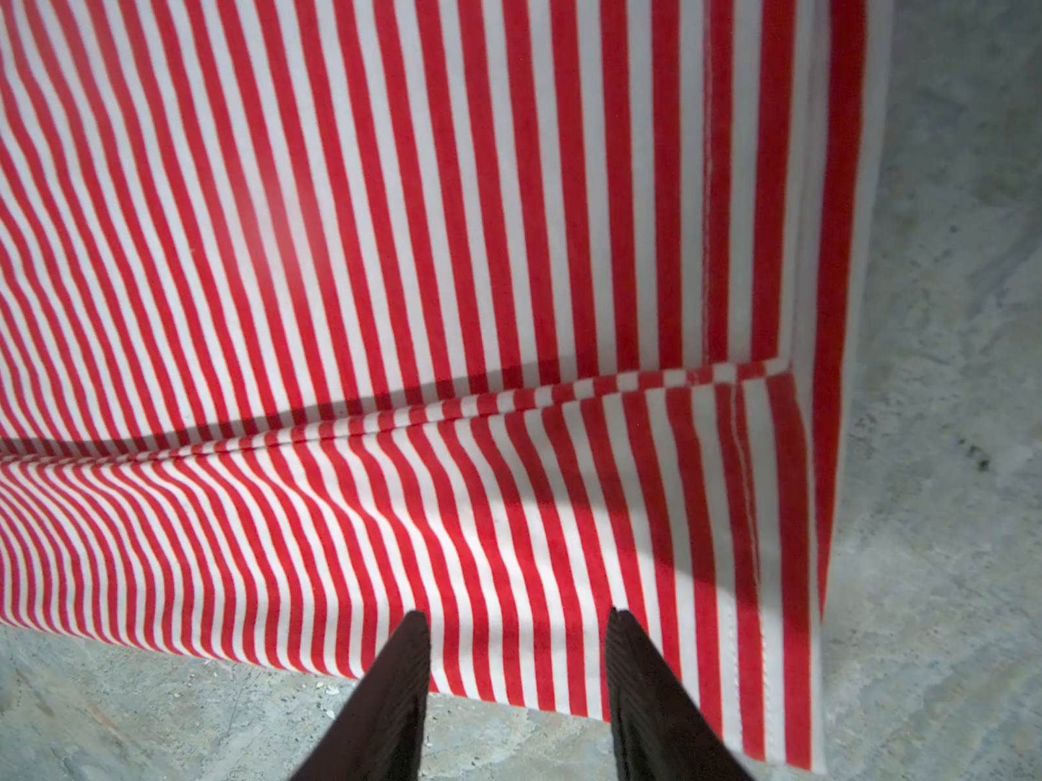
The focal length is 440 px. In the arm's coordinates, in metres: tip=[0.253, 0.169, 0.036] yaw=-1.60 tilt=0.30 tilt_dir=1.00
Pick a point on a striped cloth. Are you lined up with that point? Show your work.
Striped cloth: pixel (365, 310)
Where the gripper would land: (536, 546)
Error right in the image ≈ -0.047 m
Error up in the image ≈ 0.060 m
Image right, in the arm's axes = (cos(yaw), sin(yaw)) = (cos(-1.60), sin(-1.60)) = (-0.029, -1.000)
Image up, in the arm's axes = (-sin(yaw), cos(yaw)) = (1.000, -0.029)
Move = error right · image right + error up · image up = -0.047 · (-0.029, -1.000) + 0.060 · (1.000, -0.029) = (0.061, 0.045) m
New position = tip + move = (0.253, 0.169) + (0.061, 0.045) = (0.314, 0.214) m
Length of the move = √(0.061² + 0.045²) = 0.076 m
Lined up (within 0.02 m)? 0.076 ≥ 0.02, so no
